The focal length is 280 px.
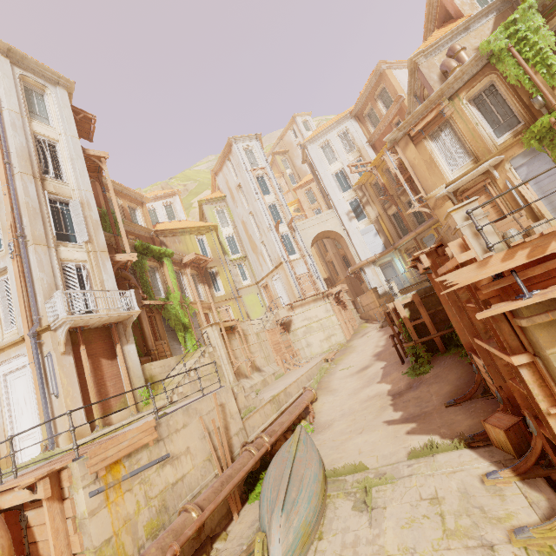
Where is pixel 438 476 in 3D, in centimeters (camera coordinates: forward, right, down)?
(651, 375, 465)

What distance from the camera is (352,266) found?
3259cm

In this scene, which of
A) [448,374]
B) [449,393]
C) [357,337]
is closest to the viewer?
[449,393]

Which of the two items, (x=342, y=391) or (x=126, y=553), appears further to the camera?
(x=342, y=391)

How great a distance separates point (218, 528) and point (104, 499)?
3.50 metres

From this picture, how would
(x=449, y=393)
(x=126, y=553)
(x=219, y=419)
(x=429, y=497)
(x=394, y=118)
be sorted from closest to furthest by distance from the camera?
(x=126, y=553)
(x=429, y=497)
(x=219, y=419)
(x=449, y=393)
(x=394, y=118)

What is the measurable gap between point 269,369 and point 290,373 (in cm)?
147

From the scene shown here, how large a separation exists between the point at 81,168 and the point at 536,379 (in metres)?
20.8

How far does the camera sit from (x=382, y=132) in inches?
1125

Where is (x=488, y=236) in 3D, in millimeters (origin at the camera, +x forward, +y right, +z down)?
(5047, 3825, -749)

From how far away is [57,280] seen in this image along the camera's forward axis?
40.8 feet

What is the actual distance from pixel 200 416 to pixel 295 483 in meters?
3.37

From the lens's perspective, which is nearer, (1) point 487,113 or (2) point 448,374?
(2) point 448,374

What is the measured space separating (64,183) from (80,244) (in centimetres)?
375

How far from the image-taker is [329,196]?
31953 millimetres

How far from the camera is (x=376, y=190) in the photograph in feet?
95.0

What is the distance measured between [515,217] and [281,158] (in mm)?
51214

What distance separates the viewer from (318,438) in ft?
35.8

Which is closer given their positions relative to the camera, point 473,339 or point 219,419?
point 473,339

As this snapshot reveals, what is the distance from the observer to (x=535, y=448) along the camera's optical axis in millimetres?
5500

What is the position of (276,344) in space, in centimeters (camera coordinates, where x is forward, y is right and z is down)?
(2166, -10, 518)

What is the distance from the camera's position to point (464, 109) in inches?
562

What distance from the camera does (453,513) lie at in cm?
554
